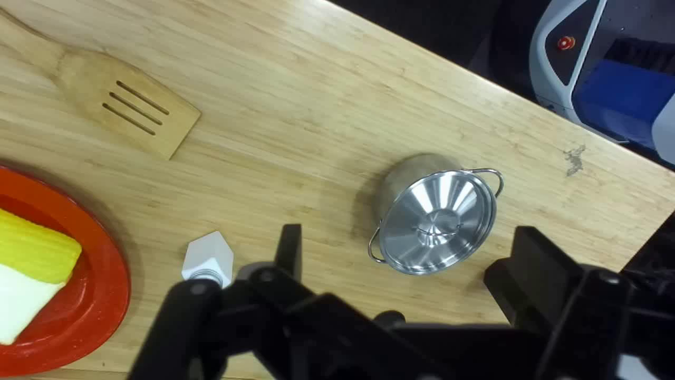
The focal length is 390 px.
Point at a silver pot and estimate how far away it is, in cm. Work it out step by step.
Position in the image: (434, 206)
Endpoints: (374, 201), (489, 231)
Size in the image = √((489 - 374)² + (231 - 201)²) = 119 px
Actual size ≈ 12.2 cm
Depth = focal length × actual size / size in the image = 390 × 12.2 / 119 = 40.0 cm
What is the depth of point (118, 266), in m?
0.387
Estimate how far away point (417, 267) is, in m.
0.404
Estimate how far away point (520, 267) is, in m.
0.153
